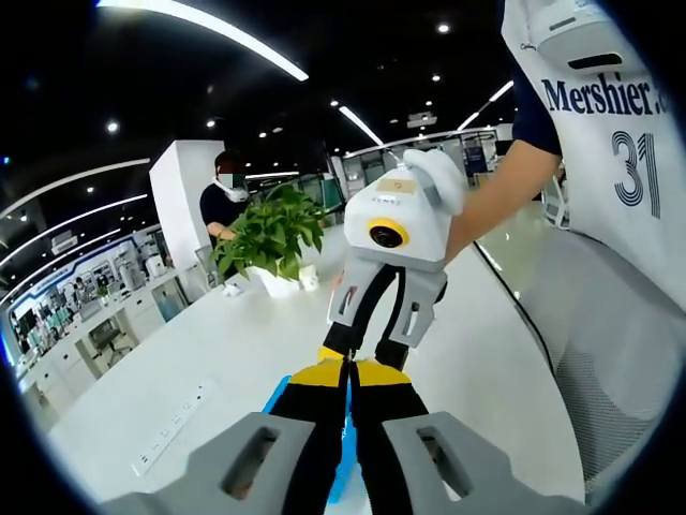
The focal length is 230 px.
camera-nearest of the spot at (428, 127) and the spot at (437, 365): the spot at (437, 365)
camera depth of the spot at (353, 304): 0.6 ft
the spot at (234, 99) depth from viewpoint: 7.4 ft
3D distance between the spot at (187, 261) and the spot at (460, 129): 20.5 ft
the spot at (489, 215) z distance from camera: 0.7 ft
